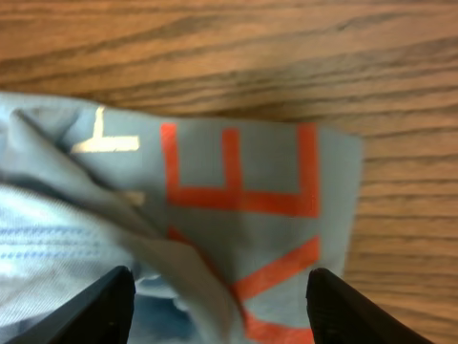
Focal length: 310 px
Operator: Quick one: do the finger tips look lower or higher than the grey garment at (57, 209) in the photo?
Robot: lower
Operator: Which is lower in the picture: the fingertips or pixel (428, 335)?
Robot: pixel (428, 335)
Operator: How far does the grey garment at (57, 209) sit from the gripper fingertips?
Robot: approx. 6.5 cm
